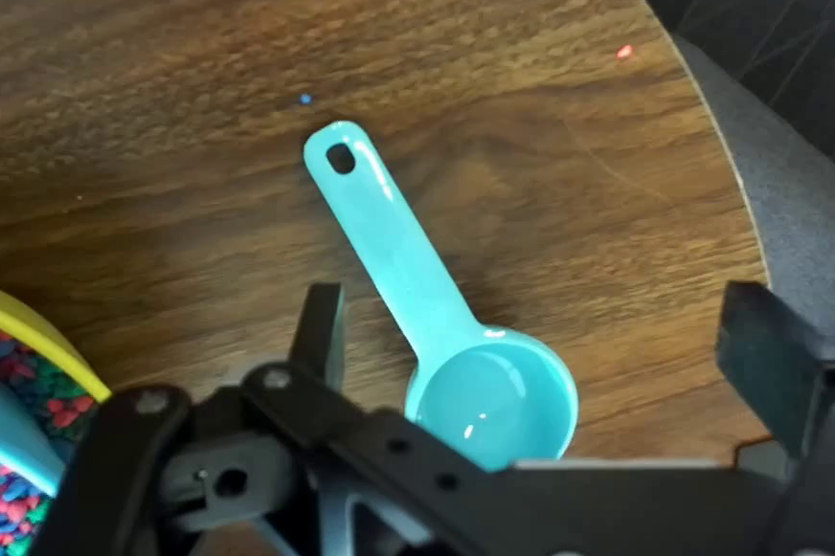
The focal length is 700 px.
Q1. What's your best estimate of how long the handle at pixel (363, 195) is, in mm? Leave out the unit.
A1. 86

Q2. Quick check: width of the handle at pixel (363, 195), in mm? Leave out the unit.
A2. 23

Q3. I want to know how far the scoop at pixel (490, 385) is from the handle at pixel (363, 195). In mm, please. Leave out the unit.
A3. 89

